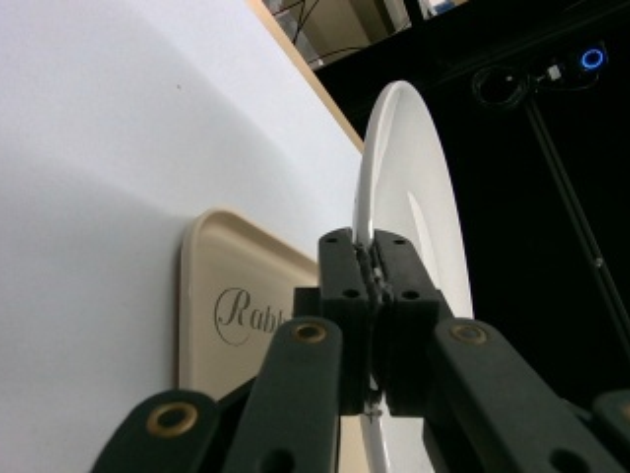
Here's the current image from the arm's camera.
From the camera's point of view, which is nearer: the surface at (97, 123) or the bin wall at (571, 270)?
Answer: bin wall not found
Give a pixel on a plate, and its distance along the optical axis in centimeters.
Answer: (402, 166), 23.0 cm
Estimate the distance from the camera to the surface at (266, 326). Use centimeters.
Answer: about 24.7 cm
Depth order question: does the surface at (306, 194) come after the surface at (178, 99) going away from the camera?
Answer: yes
